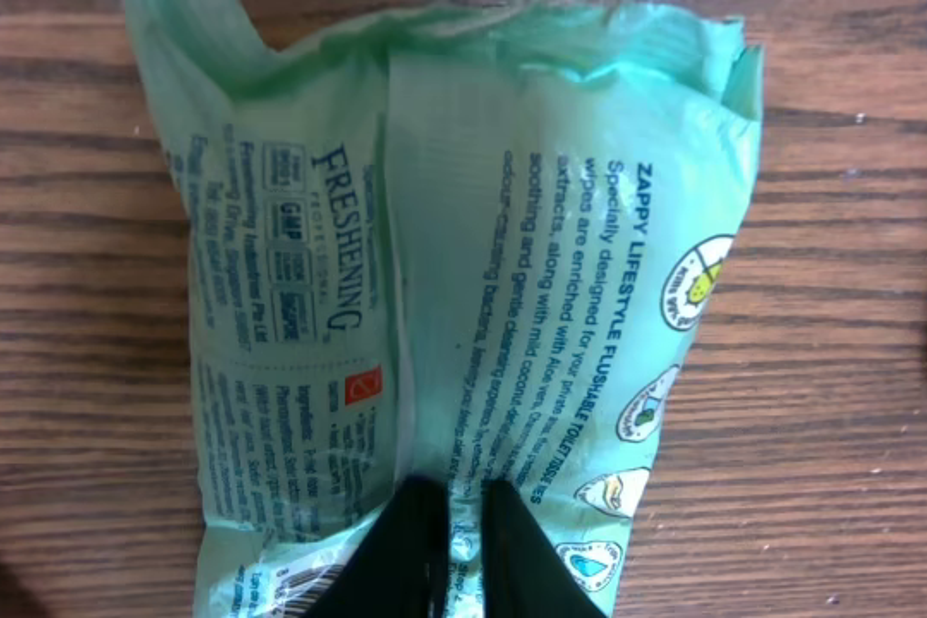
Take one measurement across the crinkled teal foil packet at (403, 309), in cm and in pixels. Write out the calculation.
Physical size ≈ 7.4 cm
Edge pixels: (191, 309), (702, 309)
Size in the image = 702 − 191 = 511 px
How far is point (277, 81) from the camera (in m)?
0.073
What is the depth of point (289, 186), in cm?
7.3
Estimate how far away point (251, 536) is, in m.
0.098
